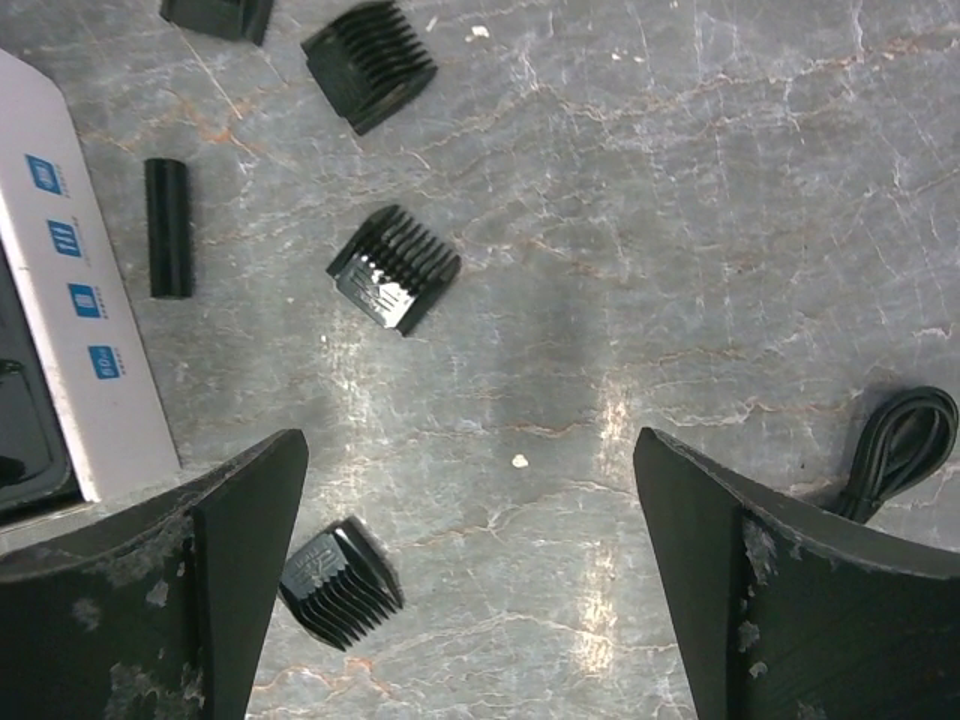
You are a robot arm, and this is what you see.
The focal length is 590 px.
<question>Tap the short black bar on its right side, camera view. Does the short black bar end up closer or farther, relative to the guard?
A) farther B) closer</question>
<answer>A) farther</answer>
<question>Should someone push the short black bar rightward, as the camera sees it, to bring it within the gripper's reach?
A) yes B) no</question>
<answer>A) yes</answer>
